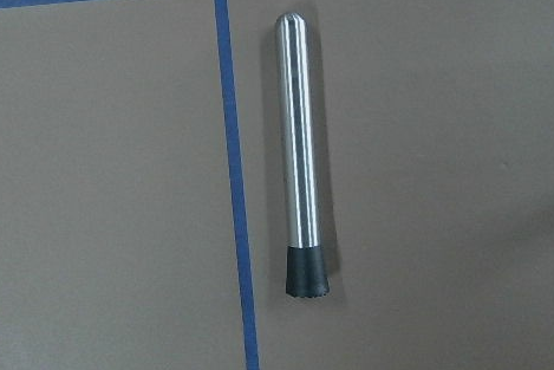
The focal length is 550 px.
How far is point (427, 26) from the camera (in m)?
0.422
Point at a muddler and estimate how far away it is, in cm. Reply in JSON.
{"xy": [299, 156], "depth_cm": 40.6}
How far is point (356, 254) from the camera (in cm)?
42.0
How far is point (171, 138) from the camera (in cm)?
42.1
